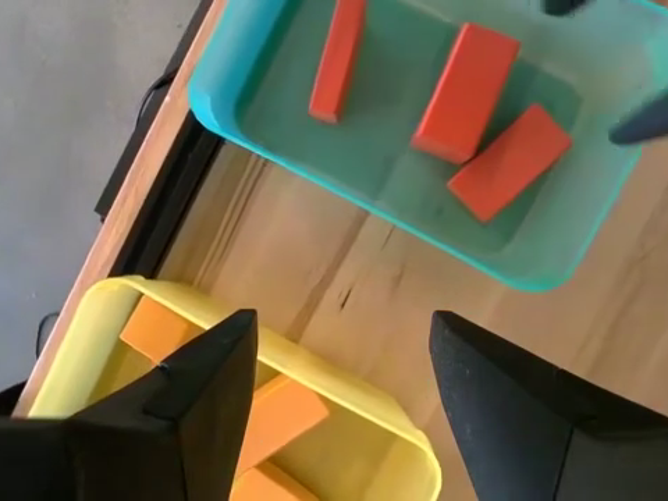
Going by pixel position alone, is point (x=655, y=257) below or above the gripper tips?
Above
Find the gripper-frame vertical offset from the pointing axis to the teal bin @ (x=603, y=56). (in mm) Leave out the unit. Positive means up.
73
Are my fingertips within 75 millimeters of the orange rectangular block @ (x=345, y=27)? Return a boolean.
False
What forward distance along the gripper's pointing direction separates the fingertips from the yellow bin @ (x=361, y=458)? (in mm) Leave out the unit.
113
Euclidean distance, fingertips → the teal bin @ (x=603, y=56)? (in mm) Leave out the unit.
217
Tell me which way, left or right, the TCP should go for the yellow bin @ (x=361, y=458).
right
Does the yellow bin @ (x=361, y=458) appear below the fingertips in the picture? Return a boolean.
True
